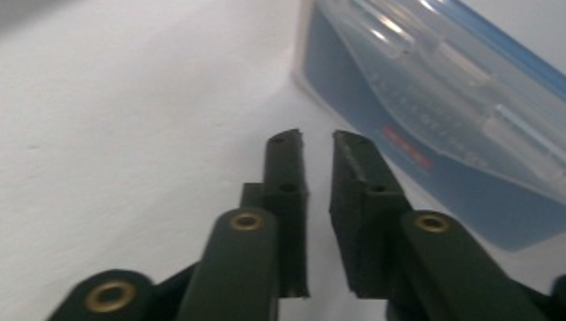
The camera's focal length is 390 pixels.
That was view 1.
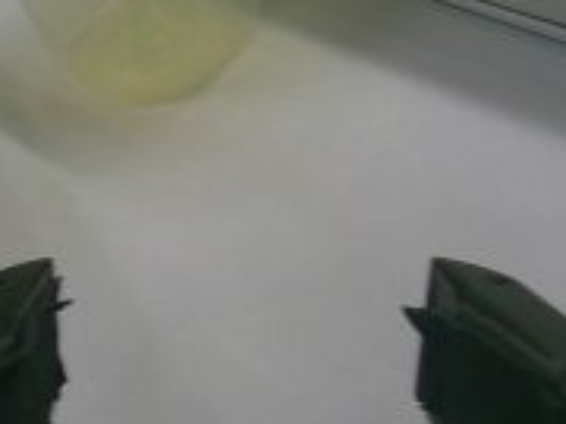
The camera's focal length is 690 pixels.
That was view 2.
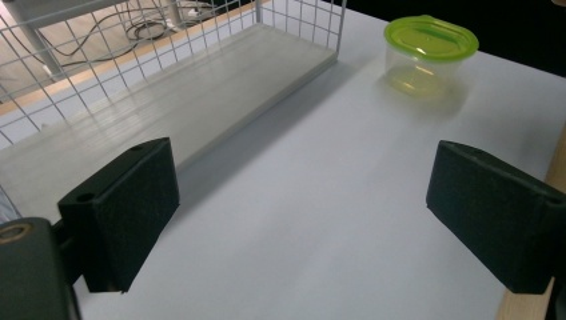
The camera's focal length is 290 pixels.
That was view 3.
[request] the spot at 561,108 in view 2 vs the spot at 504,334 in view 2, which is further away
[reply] spot at 561,108 in view 2
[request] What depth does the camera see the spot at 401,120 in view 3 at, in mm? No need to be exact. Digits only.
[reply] 336
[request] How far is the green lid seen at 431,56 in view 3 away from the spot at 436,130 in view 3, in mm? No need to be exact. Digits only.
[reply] 80
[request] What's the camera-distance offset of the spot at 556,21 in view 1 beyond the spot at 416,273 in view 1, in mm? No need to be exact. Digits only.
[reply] 120
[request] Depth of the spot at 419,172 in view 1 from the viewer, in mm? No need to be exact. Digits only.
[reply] 130
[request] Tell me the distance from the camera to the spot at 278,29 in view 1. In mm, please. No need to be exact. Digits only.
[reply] 168
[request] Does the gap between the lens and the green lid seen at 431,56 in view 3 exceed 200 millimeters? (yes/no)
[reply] yes
